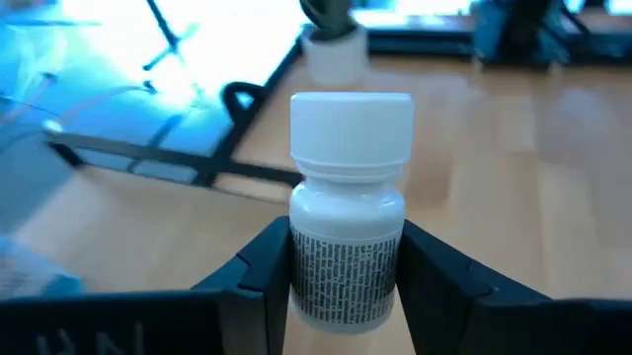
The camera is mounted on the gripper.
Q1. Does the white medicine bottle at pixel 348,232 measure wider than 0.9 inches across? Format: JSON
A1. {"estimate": true}

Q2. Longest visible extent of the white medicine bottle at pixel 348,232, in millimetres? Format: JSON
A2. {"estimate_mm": 73}

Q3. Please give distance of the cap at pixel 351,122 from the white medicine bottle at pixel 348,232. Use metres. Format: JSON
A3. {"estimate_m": 0.031}

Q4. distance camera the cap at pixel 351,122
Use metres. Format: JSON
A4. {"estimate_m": 0.085}

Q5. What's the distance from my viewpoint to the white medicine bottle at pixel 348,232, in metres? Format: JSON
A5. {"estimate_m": 0.091}

